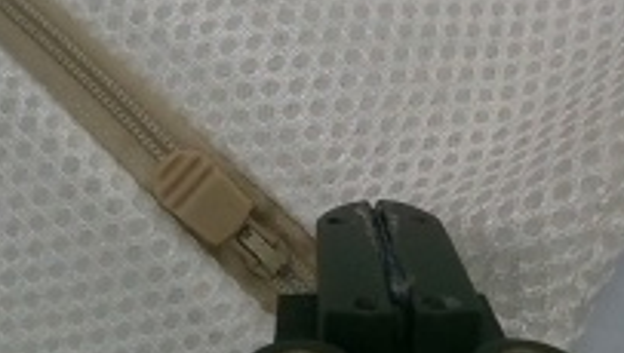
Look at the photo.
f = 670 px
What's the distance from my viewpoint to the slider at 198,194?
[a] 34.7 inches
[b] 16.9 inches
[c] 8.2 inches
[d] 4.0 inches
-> d
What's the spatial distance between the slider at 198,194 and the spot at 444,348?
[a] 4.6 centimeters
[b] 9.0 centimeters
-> a
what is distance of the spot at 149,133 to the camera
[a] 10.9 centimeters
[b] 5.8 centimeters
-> a
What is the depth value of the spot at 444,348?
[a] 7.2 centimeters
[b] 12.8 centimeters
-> a
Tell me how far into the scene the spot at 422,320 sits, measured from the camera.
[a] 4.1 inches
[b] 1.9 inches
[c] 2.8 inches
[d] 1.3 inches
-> c
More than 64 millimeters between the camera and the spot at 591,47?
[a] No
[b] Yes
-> b
